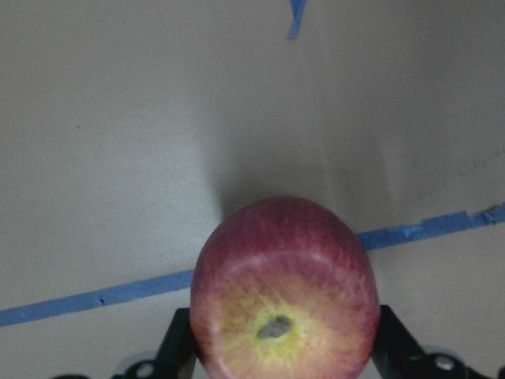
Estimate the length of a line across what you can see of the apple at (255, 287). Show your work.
Physical span ≈ 6.2 cm
Endpoints: (191, 287), (375, 287)
Span in pixels = 375 − 191 = 184 px
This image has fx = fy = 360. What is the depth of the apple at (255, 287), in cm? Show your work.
Depth = focal length × physical span / span in pixels = 360 × 6.2 / 184 = 12.1 cm
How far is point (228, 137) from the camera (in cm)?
16.6
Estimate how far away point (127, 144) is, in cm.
16.9
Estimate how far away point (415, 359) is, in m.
0.110
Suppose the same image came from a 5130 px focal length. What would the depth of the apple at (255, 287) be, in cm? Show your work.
Depth = focal length × physical span / span in pixels = 5130 × 6.2 / 184 = 172.9 cm
